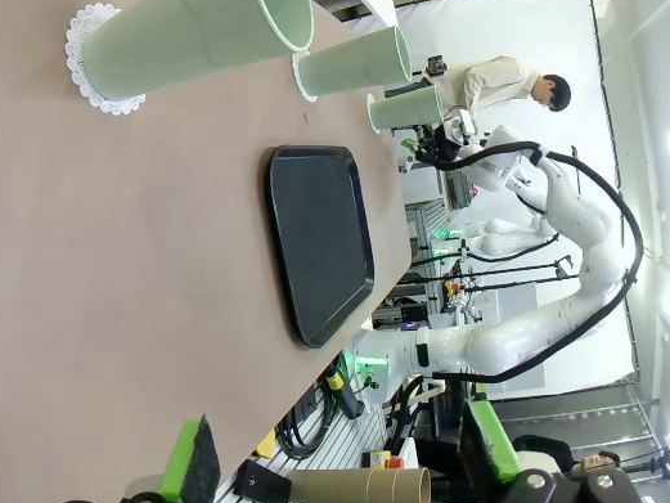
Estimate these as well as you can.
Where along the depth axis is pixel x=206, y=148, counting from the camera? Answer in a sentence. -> Relative to the camera, pixel x=206, y=148 sits at a depth of 44.7cm.
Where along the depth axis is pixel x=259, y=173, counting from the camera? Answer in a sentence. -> Relative to the camera, pixel x=259, y=173 sits at a depth of 55.1cm.
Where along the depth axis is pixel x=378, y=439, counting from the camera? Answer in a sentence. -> Relative to the camera, pixel x=378, y=439 sits at a depth of 123.7cm.
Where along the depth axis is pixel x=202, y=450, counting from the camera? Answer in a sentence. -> Relative to the camera, pixel x=202, y=450 sits at a depth of 11.5cm.
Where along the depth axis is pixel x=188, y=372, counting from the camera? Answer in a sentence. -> Relative to the camera, pixel x=188, y=372 sits at a depth of 37.5cm.
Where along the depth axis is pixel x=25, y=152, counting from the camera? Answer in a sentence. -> Relative to the camera, pixel x=25, y=152 sits at a depth of 24.3cm.
